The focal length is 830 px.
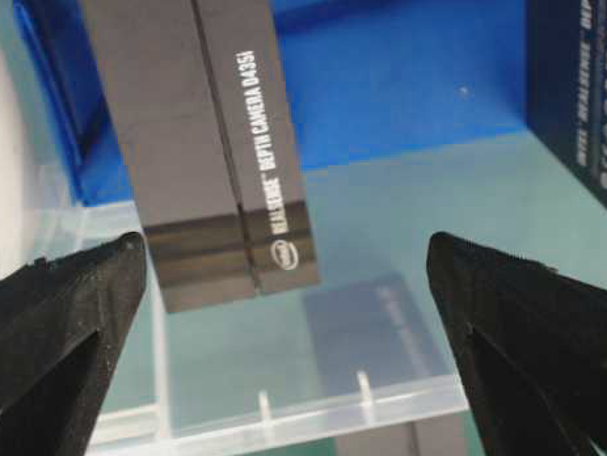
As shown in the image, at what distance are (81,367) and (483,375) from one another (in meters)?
0.067

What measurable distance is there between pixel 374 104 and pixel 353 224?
5.4cm

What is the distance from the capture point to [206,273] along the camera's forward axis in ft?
0.899

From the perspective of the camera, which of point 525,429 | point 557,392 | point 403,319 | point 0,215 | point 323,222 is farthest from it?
point 323,222

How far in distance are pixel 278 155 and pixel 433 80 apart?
0.116 metres

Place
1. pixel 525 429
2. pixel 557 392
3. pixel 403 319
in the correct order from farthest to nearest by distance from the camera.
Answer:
pixel 403 319
pixel 525 429
pixel 557 392

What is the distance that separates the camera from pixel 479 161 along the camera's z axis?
367 millimetres

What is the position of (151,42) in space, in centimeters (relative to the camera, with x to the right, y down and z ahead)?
(-4.3, -5.3, 23.6)

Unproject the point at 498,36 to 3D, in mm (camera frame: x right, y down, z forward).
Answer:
(79, -78, 342)

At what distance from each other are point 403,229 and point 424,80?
65 mm

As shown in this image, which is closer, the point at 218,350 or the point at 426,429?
the point at 218,350

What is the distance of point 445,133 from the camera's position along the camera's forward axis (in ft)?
1.186

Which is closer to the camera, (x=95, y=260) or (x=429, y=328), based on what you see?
(x=95, y=260)

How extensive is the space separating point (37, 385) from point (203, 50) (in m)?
0.132

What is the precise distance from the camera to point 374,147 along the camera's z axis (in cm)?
36.1

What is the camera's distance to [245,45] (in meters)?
0.241

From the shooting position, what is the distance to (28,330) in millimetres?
112

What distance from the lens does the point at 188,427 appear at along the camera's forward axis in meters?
0.245

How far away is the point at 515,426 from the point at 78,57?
0.243 meters

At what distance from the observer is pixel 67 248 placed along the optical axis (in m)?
0.324

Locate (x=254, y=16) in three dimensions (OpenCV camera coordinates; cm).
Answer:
(-1.4, -6.0, 23.8)

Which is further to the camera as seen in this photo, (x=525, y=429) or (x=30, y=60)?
(x=30, y=60)

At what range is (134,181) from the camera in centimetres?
25.6
